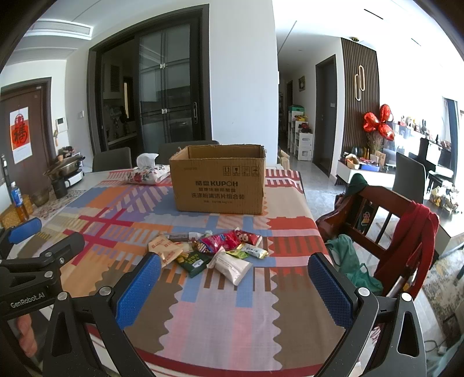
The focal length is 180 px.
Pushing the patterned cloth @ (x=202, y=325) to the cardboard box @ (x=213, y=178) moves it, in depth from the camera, farther
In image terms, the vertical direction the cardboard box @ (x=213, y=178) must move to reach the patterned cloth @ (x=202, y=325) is down.
